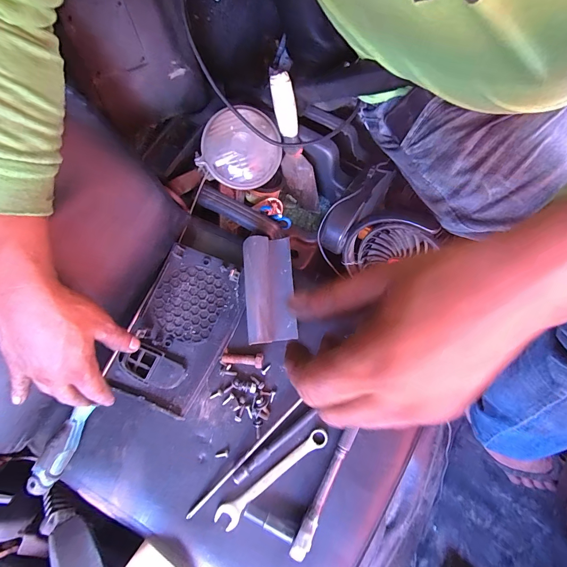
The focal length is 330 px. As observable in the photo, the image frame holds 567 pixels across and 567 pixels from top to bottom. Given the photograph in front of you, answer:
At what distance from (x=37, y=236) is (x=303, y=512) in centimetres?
40.4

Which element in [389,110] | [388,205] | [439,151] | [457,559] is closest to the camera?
[439,151]

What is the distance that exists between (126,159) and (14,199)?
0.147m

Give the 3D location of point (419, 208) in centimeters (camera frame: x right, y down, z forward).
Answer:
(22.4, -12.4, 54.5)

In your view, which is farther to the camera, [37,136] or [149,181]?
[149,181]

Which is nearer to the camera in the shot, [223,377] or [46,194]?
[46,194]

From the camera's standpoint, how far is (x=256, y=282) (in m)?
0.432

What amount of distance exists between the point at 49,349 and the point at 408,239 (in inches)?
16.42

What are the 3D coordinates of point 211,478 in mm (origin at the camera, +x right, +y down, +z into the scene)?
(-90, 244, 414)

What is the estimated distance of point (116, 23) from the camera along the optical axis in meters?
0.433

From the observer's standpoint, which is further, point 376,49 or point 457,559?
point 457,559

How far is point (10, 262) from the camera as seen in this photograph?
264 millimetres

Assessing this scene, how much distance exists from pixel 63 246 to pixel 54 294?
0.255ft

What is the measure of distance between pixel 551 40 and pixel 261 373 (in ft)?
1.382

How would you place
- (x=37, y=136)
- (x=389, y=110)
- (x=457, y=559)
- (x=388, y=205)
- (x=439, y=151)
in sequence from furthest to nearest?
(x=457, y=559), (x=388, y=205), (x=389, y=110), (x=439, y=151), (x=37, y=136)

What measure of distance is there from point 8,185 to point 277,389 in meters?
0.352

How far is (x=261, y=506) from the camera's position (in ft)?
1.312

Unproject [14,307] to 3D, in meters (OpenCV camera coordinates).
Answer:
(-0.222, 0.019, 0.271)

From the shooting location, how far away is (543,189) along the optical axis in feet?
1.080

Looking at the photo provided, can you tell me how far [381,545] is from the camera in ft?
1.583

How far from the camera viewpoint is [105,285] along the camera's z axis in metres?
0.396

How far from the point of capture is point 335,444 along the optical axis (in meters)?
0.418

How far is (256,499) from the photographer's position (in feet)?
1.325
